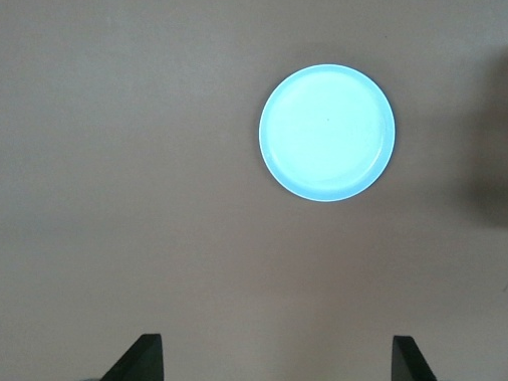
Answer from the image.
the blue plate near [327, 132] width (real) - 18.7 centimeters
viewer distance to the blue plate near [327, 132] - 54.4 centimeters
